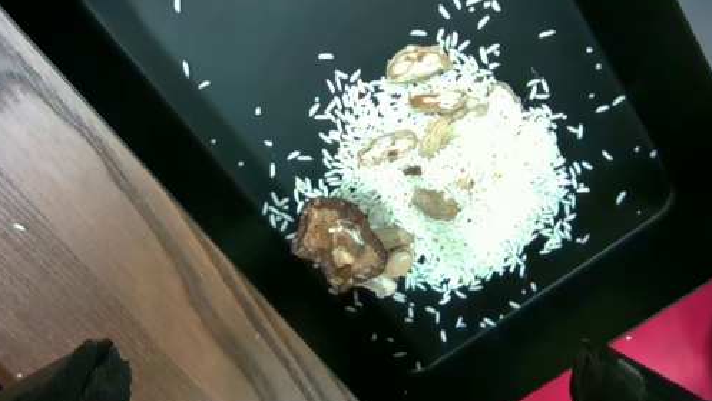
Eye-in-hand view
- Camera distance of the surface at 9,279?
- about 225mm
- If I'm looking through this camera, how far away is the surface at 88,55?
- about 176mm
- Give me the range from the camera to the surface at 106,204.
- about 217mm
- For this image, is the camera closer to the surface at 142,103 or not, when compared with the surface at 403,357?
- yes
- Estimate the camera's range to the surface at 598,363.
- about 86mm
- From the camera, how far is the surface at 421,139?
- about 206mm
